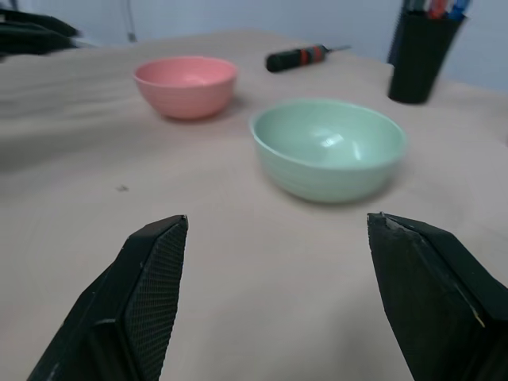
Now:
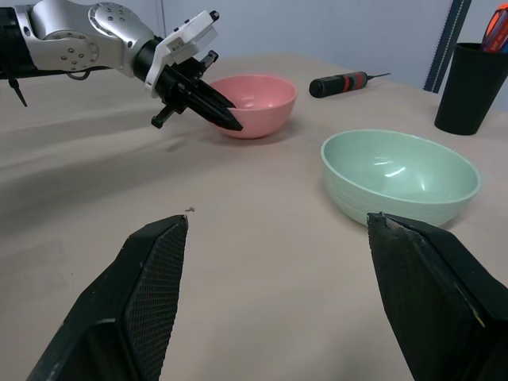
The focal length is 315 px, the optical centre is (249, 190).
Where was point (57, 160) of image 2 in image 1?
out of view
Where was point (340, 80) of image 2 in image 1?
[297, 54]
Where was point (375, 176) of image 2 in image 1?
[312, 148]
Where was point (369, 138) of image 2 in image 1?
[304, 109]
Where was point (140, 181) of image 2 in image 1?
[73, 165]
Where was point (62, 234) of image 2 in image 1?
out of view
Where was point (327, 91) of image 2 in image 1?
[283, 66]
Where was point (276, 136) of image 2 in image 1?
[222, 113]
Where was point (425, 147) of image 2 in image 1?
[360, 115]
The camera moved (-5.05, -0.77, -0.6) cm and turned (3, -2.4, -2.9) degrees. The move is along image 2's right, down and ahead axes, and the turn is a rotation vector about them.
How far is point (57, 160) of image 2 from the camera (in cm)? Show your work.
Match in image 1: out of view, so can't triangulate
Depth ≈ 36.6 cm
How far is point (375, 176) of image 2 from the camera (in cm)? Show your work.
Match in image 1: (312, 148)
Lens distortion: small
Without the rotation = (312, 148) rotated by (-3, 2.4, 2.9) degrees = (327, 168)
Disparity in x = 327 - 375 = -48 px
Pixels from centre = 327 - 249 = 78 px
Depth = (focal length × move right - pixels from centre × move ahead) / disparity = (315 × (-5.05) - 78 × (-0.6)) / (-48) = (-1590.75 - (-46.8)) / (-48) = -1543.95 / (-48) = 32.2 cm
